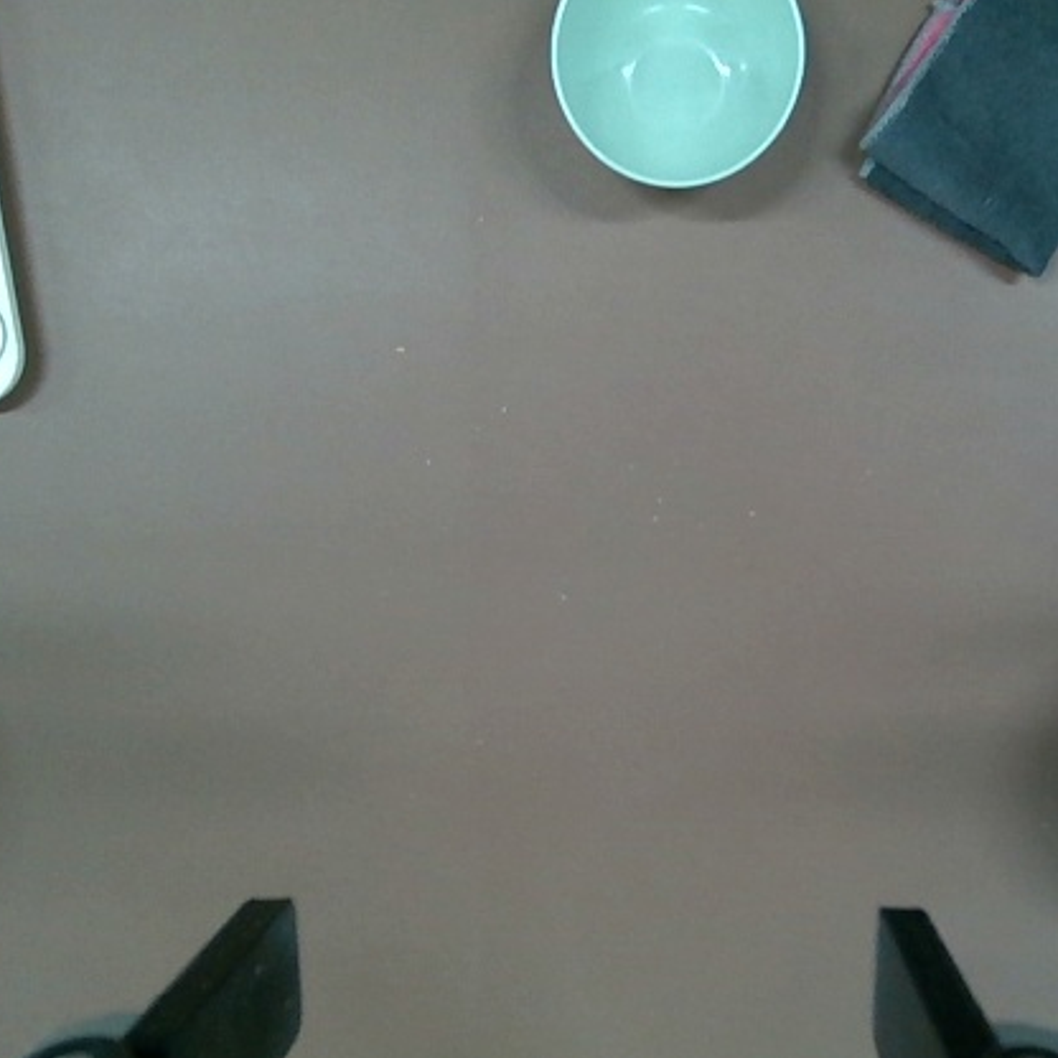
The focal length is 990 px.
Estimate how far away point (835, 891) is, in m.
0.606
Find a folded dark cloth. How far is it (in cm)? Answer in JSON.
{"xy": [1021, 97], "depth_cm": 50.2}
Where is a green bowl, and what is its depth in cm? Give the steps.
Position in the image: (677, 67)
Edge pixels: (553, 73), (802, 73)
Size in pixels = 802 - 553 = 249 px
Actual size ≈ 12.3 cm
Depth = focal length * actual size / size in pixels = 990 * 12.3 / 249 = 48.9 cm
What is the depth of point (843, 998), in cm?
62.0
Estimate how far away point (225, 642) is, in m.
0.578
